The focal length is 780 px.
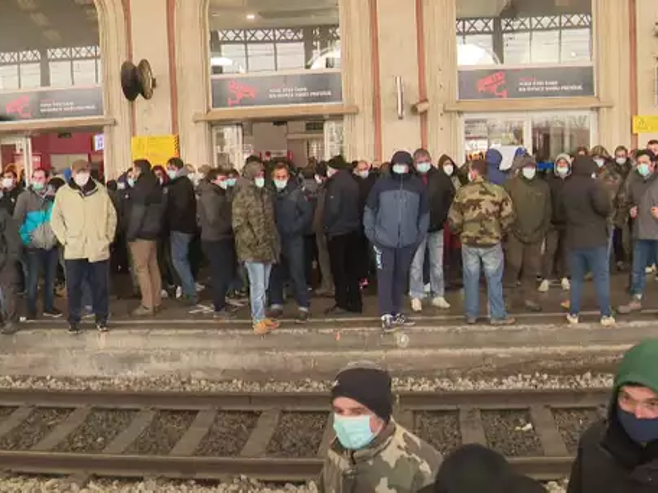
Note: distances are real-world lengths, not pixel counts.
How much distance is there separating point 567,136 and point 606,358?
8.11 m

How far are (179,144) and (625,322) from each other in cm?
1008

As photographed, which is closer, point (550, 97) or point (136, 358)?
point (136, 358)

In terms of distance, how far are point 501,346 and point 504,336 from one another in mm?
149

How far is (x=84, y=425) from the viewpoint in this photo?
304 inches

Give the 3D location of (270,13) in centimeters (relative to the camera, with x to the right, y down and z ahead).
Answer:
(-125, -500, 1681)

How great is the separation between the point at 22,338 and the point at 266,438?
4.48 meters

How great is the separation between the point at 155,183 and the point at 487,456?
30.7 feet

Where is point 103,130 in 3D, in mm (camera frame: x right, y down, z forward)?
(-4840, -2489, 16781)

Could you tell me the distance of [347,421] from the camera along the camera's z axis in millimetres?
3189

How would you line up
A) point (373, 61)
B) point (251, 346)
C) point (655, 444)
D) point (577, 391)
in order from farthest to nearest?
point (373, 61) > point (251, 346) > point (577, 391) > point (655, 444)

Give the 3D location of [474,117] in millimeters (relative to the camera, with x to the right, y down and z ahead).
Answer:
(3009, -2680, 16250)

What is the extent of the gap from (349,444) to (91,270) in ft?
25.0

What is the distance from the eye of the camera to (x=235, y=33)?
1666cm

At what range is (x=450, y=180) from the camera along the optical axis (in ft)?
36.0

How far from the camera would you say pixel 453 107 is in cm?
1585

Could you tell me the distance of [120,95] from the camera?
54.1ft

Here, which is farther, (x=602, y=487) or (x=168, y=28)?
(x=168, y=28)

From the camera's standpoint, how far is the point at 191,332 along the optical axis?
9781mm

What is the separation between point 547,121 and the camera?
53.1 feet

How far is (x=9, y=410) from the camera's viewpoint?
8.23m

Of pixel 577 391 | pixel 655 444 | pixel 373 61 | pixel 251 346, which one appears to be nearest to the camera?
pixel 655 444

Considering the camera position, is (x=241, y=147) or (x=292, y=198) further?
(x=241, y=147)
